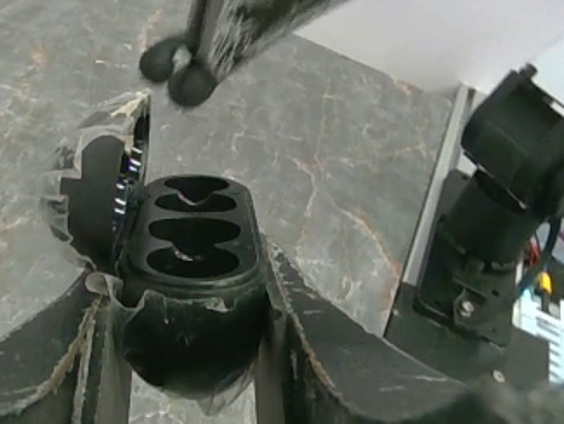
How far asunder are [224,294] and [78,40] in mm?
586

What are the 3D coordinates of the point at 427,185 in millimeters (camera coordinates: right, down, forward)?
(131, -26, 640)

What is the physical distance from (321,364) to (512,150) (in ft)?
1.406

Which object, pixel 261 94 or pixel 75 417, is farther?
pixel 261 94

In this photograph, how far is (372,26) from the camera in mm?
815

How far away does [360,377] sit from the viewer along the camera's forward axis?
8.1 cm

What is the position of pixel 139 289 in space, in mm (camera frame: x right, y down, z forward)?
(-24, 13, 114)

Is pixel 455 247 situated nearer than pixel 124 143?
No

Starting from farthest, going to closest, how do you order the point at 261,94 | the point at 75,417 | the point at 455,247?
the point at 261,94 > the point at 455,247 > the point at 75,417

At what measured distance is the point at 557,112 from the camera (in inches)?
18.59

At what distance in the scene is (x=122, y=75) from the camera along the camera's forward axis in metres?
0.617

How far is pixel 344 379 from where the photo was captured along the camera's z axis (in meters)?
0.080

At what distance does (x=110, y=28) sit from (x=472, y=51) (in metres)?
0.413

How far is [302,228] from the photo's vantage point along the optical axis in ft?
1.760

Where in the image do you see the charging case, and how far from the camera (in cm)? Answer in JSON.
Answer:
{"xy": [190, 244], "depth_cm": 13.4}

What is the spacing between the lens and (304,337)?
3.69 inches

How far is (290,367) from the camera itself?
0.088 m
